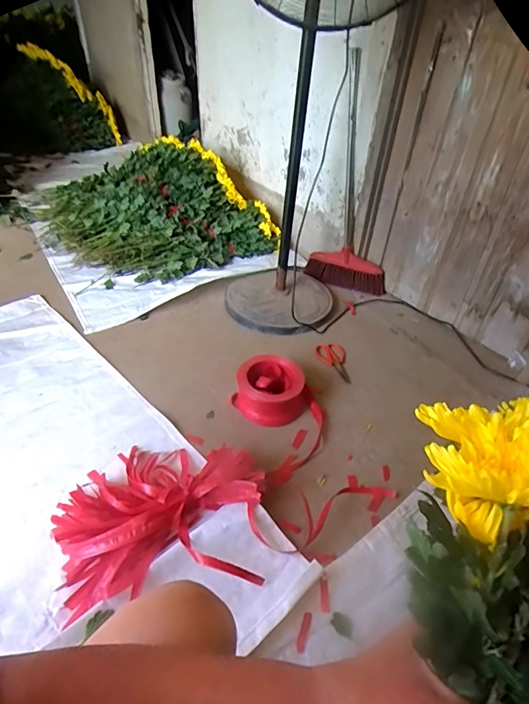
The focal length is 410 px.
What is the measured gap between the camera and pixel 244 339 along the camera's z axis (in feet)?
4.70

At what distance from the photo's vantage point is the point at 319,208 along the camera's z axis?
67.50 inches

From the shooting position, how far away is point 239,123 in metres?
2.04

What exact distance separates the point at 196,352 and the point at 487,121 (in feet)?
3.75

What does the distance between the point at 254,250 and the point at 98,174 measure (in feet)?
3.23

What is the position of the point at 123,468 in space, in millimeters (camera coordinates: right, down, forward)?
(-341, 282, 985)

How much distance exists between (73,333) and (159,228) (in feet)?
2.06

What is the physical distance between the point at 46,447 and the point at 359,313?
3.818 ft

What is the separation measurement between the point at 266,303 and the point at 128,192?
32.64 inches

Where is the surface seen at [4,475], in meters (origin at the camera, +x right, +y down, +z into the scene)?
(-0.641, 0.304, 1.004)

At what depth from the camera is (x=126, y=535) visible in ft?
2.75

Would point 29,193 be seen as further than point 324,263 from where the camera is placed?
Yes

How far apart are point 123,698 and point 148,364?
1162 millimetres

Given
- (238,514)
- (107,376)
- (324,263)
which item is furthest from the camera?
(324,263)

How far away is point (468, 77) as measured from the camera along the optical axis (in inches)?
46.69

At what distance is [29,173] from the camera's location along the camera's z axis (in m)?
2.41

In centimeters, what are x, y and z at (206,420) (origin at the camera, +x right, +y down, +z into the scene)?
(-16.6, 19.6, 116.5)

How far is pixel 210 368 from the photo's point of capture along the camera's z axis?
1.33 metres

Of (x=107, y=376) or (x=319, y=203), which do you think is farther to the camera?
(x=319, y=203)

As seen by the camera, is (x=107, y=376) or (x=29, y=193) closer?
(x=107, y=376)

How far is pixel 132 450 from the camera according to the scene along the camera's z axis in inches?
40.90

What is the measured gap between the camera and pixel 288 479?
102.0cm

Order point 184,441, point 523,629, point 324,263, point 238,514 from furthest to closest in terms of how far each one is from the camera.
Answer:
1. point 324,263
2. point 184,441
3. point 238,514
4. point 523,629
